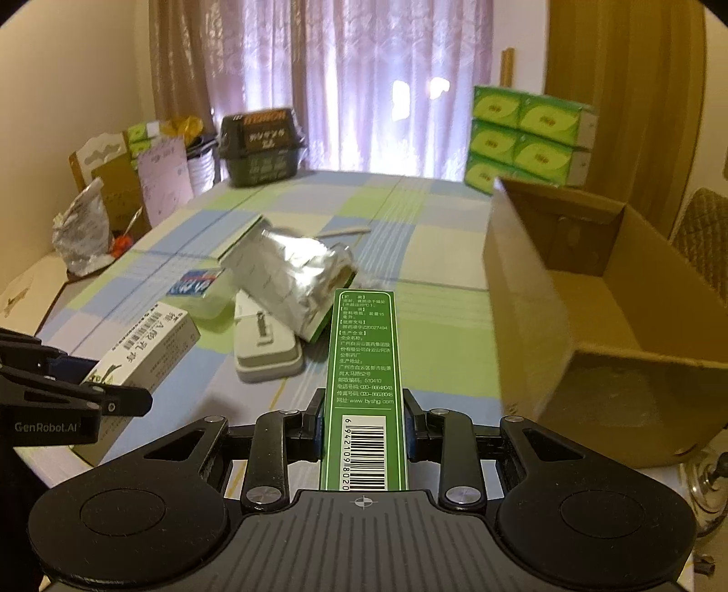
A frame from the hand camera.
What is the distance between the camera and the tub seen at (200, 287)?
From the viewpoint of this photo, the tub seen at (200, 287) is 13.5 inches away.
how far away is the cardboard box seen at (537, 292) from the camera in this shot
The image puts the cardboard box seen at (537, 292) at a depth of 8.6 inches.
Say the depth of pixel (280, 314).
The distance between the camera and pixel (280, 314) comes out to 12.6 inches.
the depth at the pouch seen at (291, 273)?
The camera sees the pouch seen at (291, 273) at a depth of 12.6 inches.
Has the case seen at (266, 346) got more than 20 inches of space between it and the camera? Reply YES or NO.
NO
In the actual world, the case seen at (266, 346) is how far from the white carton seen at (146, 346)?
Taking depth into account, the case seen at (266, 346) and the white carton seen at (146, 346) are 4.7 inches apart.
